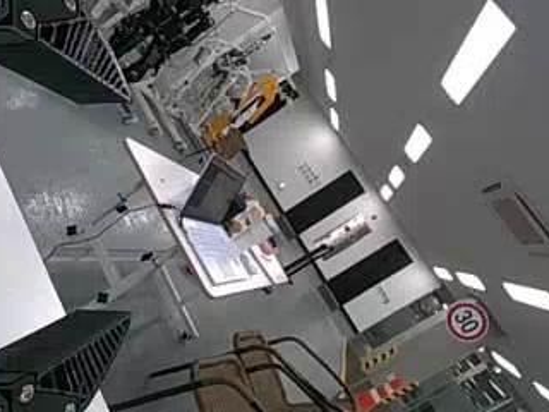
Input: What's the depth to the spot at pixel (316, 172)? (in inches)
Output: 343.6
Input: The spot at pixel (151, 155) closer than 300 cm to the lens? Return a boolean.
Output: true
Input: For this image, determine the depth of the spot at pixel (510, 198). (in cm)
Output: 369.2
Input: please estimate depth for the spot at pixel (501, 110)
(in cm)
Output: 308.0
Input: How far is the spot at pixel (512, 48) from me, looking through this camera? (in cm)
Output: 256.3
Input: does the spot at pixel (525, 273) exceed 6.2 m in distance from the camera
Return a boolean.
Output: false
